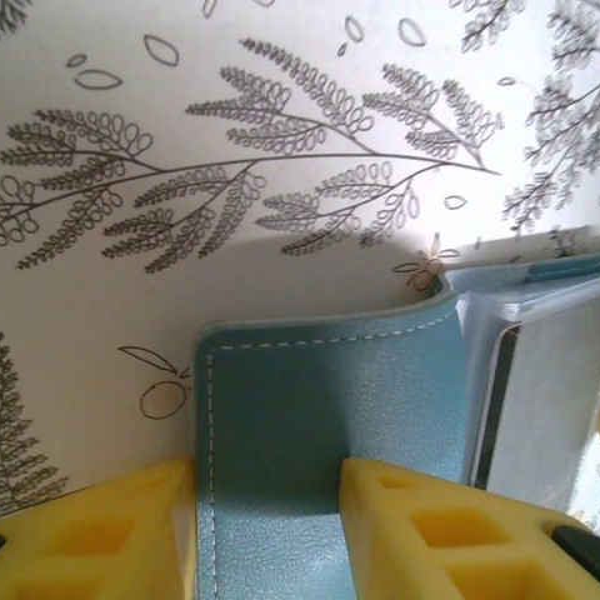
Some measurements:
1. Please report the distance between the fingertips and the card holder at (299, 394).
1.8 cm.
